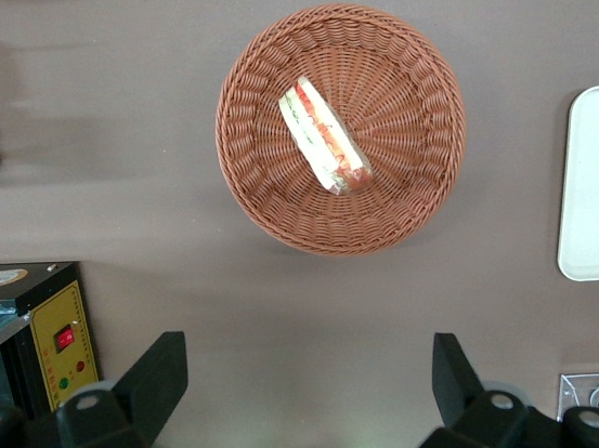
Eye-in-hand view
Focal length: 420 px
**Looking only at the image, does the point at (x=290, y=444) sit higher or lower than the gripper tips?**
Lower

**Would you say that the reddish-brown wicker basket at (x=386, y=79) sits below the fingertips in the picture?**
No

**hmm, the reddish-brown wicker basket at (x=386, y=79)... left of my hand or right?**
Right

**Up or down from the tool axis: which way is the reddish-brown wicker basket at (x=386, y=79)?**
Up

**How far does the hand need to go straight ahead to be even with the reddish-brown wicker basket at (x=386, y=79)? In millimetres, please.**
384 mm

